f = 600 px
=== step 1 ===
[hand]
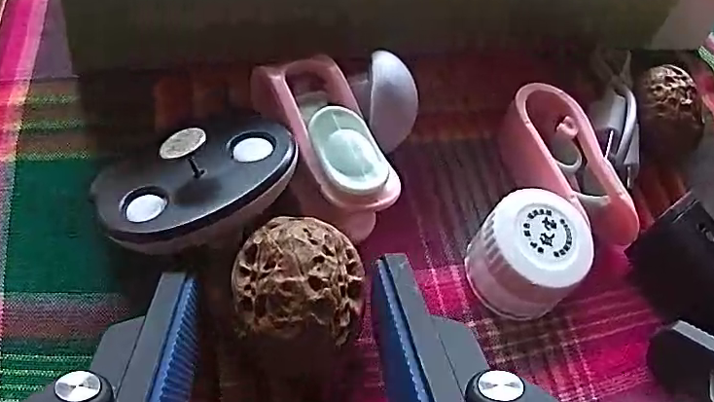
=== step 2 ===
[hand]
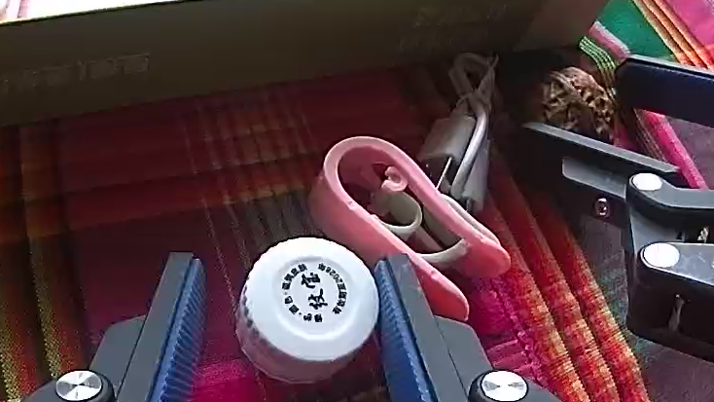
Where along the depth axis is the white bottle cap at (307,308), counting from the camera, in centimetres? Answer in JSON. {"result_cm": 10.7}
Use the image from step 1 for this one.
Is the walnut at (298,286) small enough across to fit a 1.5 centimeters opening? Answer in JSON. {"result": false}
